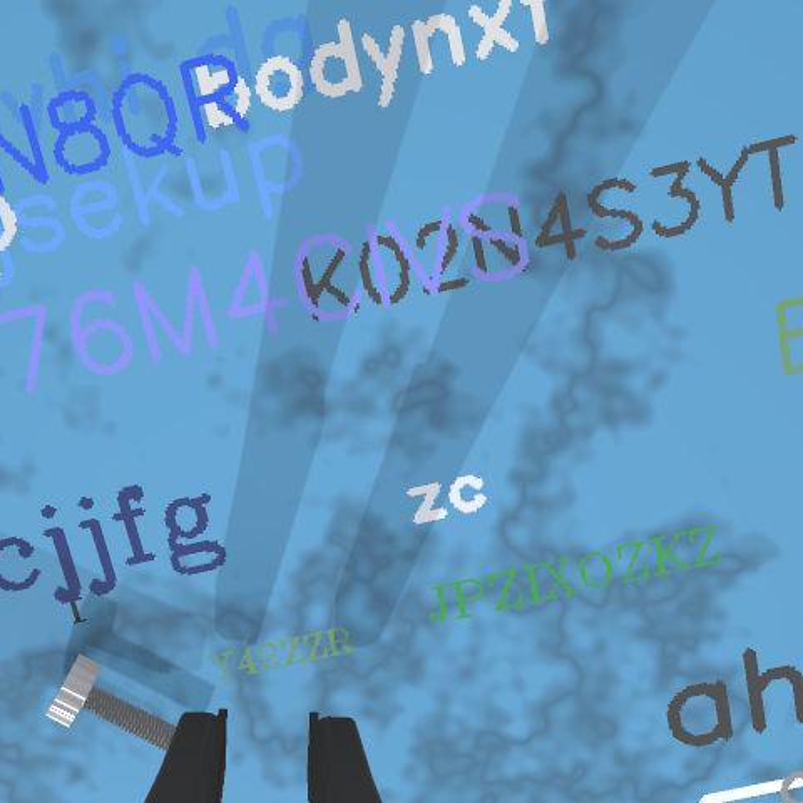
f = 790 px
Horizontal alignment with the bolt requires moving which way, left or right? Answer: Left
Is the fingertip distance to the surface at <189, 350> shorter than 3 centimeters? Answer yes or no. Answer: No
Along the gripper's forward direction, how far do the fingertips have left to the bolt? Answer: 0.7 centimeters
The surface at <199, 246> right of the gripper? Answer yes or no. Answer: No
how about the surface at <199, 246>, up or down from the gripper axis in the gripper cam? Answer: Up
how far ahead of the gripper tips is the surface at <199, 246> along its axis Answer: 1.0 centimeters
